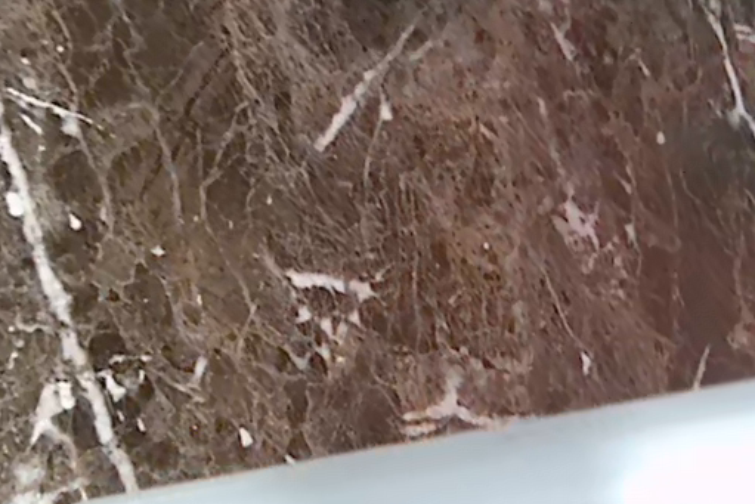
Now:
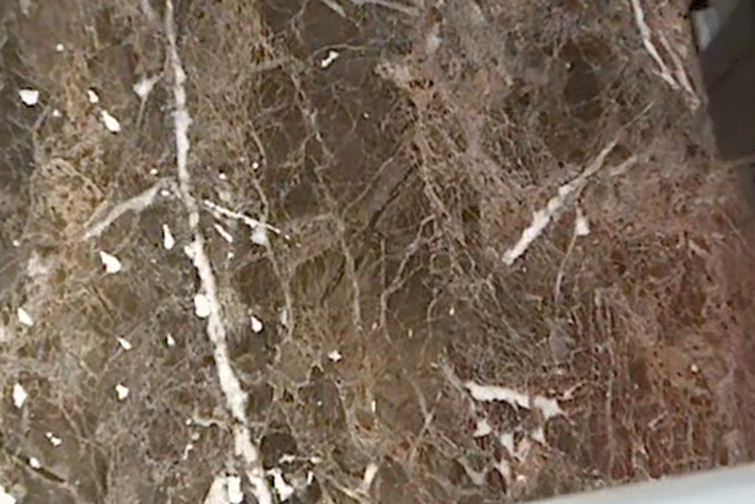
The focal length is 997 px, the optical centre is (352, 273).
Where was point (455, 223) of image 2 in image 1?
[268, 110]
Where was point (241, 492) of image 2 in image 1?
[73, 397]
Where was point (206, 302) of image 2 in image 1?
[19, 200]
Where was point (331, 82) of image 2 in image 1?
out of view
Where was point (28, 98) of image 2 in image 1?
out of view
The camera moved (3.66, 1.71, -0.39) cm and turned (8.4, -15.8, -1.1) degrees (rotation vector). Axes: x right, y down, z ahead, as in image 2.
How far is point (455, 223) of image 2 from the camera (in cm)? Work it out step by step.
In image 1: (268, 110)
Lens distortion: small, but non-square pixels can throw off triangulation
Depth by eye ≈ 40.6 cm
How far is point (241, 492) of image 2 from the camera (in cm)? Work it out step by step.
In image 1: (73, 397)
Lens distortion: small, but non-square pixels can throw off triangulation
Depth by eye ≈ 34.2 cm
